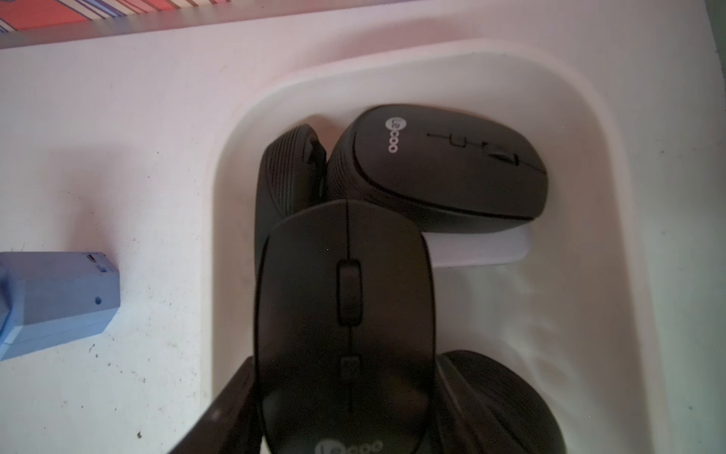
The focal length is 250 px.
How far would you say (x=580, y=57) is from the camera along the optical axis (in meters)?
0.161

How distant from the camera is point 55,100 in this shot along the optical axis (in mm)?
229

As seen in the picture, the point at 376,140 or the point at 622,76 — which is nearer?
the point at 376,140

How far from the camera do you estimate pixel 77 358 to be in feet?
0.650

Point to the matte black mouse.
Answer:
[345, 313]

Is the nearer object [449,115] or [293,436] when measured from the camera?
[293,436]

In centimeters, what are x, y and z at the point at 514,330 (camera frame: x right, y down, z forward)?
(9.7, 5.7, 15.1)

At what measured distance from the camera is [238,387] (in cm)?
7.4

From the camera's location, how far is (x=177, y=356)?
0.607 ft

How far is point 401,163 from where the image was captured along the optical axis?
0.105 m

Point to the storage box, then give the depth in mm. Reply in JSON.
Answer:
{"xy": [627, 235], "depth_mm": 85}

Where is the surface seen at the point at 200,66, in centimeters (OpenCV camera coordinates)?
(-12.4, -12.3, 20.8)

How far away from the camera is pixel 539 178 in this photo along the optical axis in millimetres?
108

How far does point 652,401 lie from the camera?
8.0 centimetres

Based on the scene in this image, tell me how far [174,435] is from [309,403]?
183 mm

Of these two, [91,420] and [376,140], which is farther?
[91,420]

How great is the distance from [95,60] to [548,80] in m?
0.343

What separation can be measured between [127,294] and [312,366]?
206 millimetres

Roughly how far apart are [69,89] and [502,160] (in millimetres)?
352
